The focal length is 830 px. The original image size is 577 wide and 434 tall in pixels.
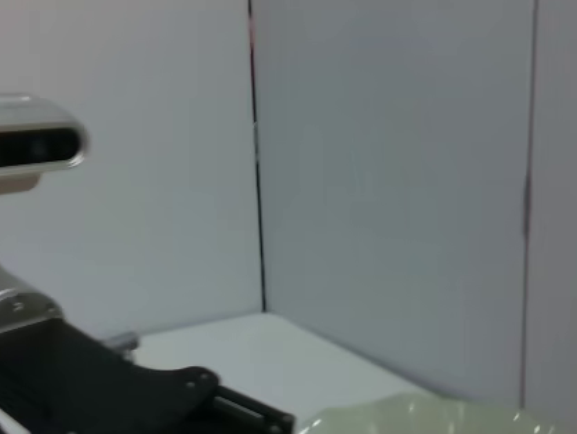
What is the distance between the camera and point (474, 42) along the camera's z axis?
673 millimetres

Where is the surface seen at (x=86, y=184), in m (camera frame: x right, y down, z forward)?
(-0.212, -0.034, 0.876)

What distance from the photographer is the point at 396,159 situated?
2.529 ft

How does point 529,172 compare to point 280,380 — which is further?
point 280,380

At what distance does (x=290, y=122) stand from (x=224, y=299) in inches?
8.98

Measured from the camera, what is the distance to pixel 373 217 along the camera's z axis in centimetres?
81.2

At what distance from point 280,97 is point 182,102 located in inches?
4.20

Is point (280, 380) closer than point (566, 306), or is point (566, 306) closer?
point (566, 306)

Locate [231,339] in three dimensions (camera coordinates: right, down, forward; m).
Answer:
(-0.063, 0.136, 0.919)

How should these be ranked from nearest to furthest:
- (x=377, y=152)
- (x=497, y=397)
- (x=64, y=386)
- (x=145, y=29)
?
(x=64, y=386)
(x=497, y=397)
(x=377, y=152)
(x=145, y=29)

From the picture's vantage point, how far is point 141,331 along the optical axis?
93.9 centimetres

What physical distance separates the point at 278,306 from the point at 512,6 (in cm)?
47.4

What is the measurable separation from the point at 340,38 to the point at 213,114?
7.39 inches

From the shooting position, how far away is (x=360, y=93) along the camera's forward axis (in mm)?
801

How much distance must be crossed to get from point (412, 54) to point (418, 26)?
0.024 metres

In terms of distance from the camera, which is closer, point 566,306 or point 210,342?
point 566,306

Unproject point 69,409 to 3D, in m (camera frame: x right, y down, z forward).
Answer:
(-0.086, 0.076, 0.326)

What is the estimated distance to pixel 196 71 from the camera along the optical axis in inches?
36.02

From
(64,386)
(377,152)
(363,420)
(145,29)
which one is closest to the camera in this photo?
(64,386)

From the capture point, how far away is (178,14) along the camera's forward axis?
89.5 centimetres

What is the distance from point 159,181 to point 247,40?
0.185 m

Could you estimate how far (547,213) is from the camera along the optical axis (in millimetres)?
637

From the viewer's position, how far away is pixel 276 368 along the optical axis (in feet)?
2.737
